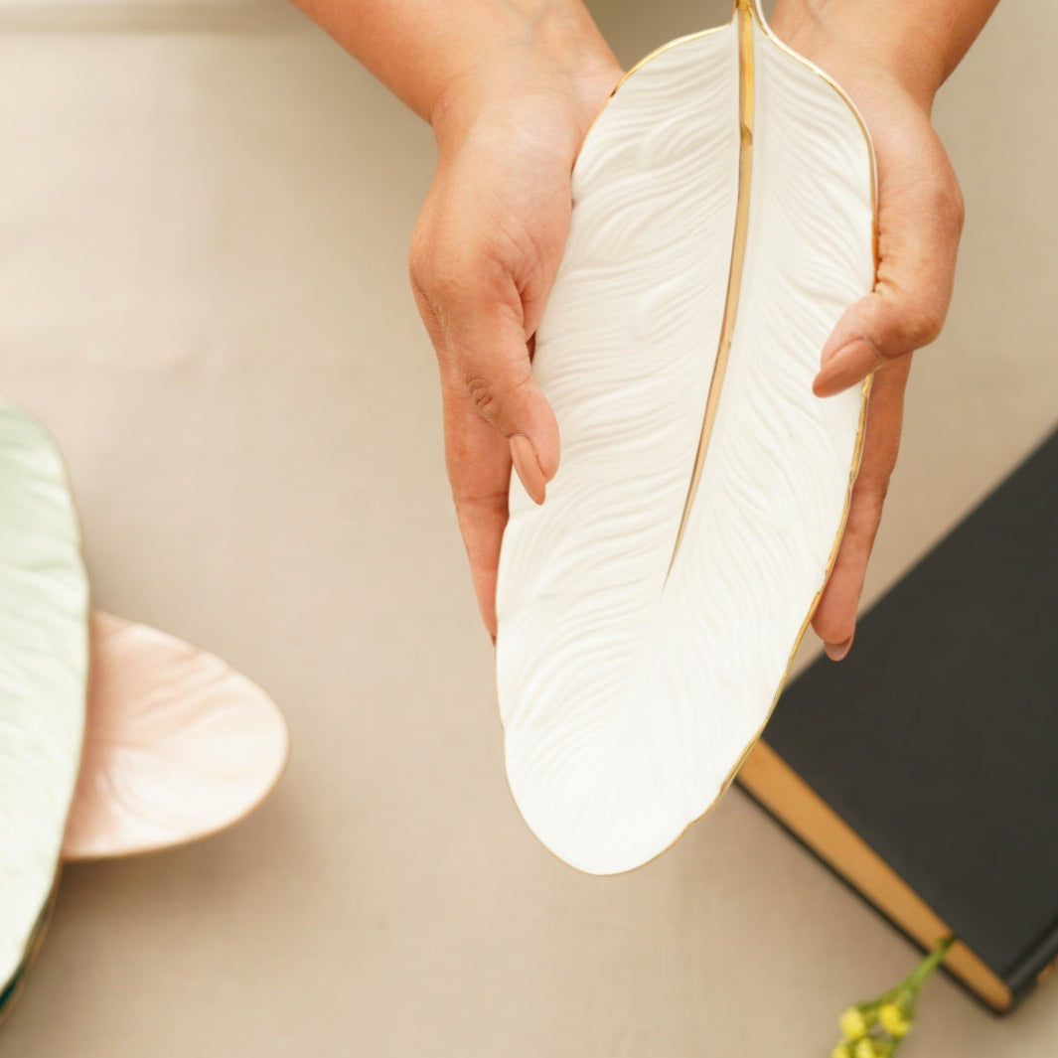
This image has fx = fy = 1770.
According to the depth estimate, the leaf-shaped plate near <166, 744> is 28 inches from the camera.
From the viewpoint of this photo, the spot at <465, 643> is 30 inches away.
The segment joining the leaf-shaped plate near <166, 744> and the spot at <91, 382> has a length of 8 inches.
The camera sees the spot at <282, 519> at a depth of 31 inches.
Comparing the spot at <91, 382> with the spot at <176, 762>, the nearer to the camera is the spot at <176, 762>.
